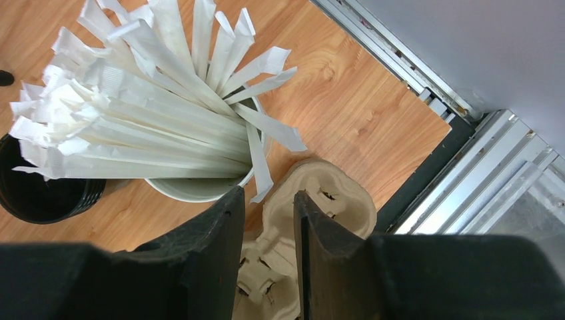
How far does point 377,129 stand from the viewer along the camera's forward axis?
361 mm

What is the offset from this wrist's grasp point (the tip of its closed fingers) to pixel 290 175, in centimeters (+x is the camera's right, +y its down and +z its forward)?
(1.7, -0.1, 14.3)

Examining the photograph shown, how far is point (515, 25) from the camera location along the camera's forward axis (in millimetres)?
254

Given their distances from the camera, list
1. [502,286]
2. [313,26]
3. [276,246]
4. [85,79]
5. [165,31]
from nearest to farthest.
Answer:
[502,286] → [85,79] → [165,31] → [276,246] → [313,26]

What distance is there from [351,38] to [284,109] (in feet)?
0.397

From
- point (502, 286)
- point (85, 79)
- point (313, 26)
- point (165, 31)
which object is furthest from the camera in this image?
point (313, 26)

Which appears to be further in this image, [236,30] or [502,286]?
[236,30]

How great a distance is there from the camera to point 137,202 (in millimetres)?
370

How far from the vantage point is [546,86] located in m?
0.285

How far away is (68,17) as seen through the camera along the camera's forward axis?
13.99 inches

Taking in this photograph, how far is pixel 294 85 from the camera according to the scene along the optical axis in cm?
35.8

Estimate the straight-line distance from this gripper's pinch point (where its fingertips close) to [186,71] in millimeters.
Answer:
82

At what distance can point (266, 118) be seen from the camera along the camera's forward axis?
17.6 cm

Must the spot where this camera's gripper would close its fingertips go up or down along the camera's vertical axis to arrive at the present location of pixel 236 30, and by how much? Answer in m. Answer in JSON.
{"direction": "up", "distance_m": 0.084}

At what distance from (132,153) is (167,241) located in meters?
0.106

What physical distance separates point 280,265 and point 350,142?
6.73 inches

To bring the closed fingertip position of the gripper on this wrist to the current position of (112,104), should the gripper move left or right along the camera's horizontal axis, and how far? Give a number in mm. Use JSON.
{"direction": "left", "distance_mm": 76}

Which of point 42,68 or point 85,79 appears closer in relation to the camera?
point 85,79

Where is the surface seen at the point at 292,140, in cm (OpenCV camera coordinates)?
(0.7, -0.9, 14.6)

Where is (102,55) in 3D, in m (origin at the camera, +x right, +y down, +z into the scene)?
(-0.093, -0.054, 0.148)

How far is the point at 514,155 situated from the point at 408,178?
0.132 m

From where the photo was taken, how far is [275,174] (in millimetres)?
365

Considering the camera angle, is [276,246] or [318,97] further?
[318,97]

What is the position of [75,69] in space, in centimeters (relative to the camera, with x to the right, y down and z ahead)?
(-10.2, -4.5, 14.2)

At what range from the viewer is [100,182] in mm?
266

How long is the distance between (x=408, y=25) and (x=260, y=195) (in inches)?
12.97

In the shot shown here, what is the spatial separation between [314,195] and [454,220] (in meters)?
0.194
